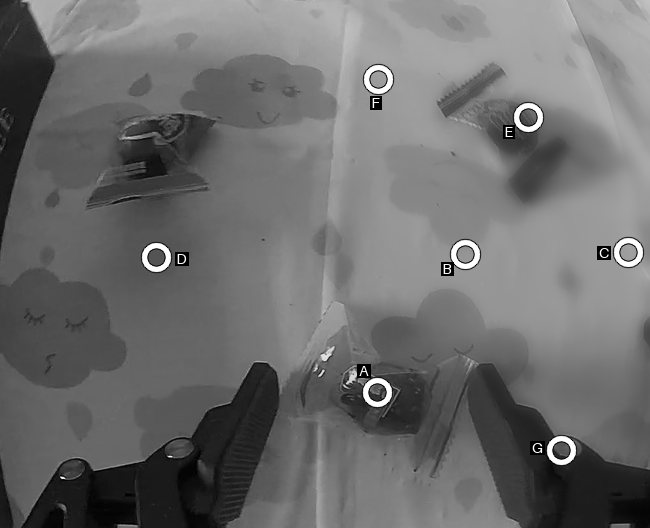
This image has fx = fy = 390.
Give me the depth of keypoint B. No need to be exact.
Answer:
0.15 metres
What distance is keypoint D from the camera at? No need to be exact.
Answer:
0.14 metres
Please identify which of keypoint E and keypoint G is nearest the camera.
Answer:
Keypoint G
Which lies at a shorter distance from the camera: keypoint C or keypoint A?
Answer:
Keypoint A
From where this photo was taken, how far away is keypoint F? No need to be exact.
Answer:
0.17 metres
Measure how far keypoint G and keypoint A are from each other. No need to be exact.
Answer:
0.05 metres
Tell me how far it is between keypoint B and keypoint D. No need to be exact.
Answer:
0.12 metres
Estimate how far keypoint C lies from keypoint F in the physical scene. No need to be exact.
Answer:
0.16 metres
